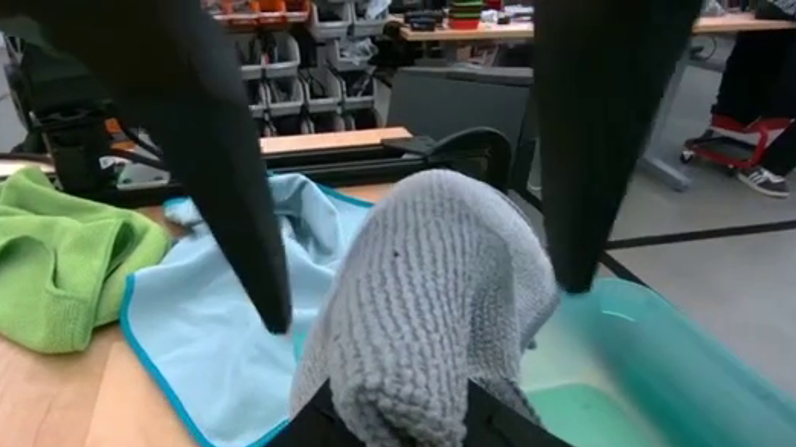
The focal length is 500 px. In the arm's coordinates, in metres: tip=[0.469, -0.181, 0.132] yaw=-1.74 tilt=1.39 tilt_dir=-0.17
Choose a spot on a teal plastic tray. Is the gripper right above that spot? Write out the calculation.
Teal plastic tray: pixel (639, 380)
Spot straight below the gripper: (384, 359)
Error right in the image ≈ 0.151 m
Error up in the image ≈ 0.113 m (as if seen from straight overhead; perspective puts the point's pixel below the landing spot)
Image right, in the arm's axes = (cos(yaw), sin(yaw)) = (cos(-1.74), sin(-1.74)) = (-0.168, -0.986)
Image up, in the arm's axes = (-sin(yaw), cos(yaw)) = (0.986, -0.168)
Move = error right × image right + error up × image up = 0.151 × (-0.168, -0.986) + 0.113 × (0.986, -0.168) = (0.086, -0.168) m
Goal = tip + move = (0.469, -0.181) + (0.086, -0.168) = (0.555, -0.349) m
Distance to move = √(0.086² + (-0.168)²) = 0.189 m
Lined up (within 0.02 m)? 0.189 ≥ 0.02, so no
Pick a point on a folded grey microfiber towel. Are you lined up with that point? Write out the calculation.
Folded grey microfiber towel: pixel (433, 298)
Spot straight below the gripper: (384, 359)
Error right in the image ≈ 0.007 m
Error up in the image ≈ -0.011 m (as if seen from straight overhead; perspective puts the point's pixel above the landing spot)
Image right, in the arm's axes = (cos(yaw), sin(yaw)) = (cos(-1.74), sin(-1.74)) = (-0.168, -0.986)
Image up, in the arm's axes = (-sin(yaw), cos(yaw)) = (0.986, -0.168)
Move = error right × image right + error up × image up = 0.007 × (-0.168, -0.986) + (-0.011) × (0.986, -0.168) = (-0.012, -0.005) m
Goal = tip + move = (0.469, -0.181) + (-0.012, -0.005) = (0.457, -0.186) m
Distance to move = √((-0.012)² + (-0.005)²) = 0.013 m
Lined up (within 0.02 m)? 0.013 < 0.02, so yes
